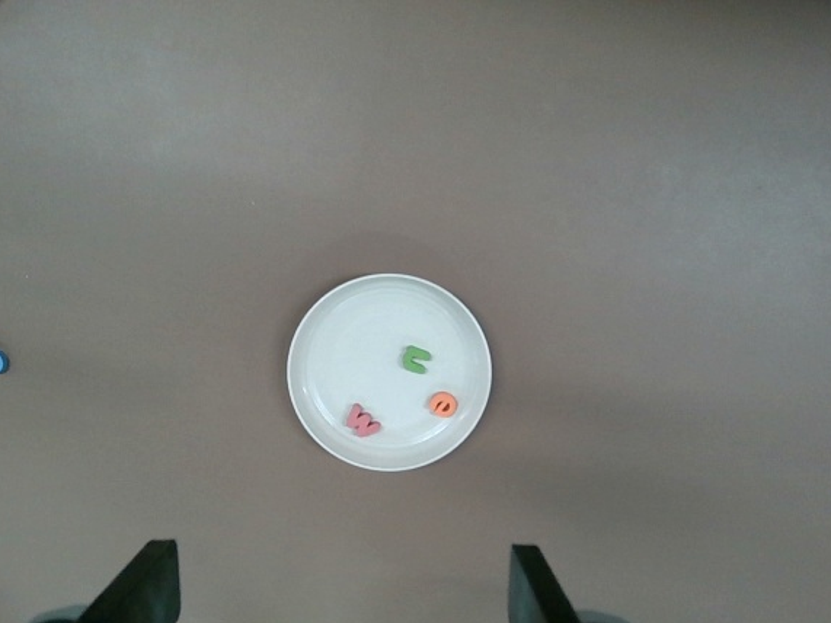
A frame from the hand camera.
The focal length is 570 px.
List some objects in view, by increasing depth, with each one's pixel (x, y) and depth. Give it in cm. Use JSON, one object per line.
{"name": "white plate", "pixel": [347, 350], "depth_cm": 56.1}
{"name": "red letter", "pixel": [360, 421], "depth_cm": 57.6}

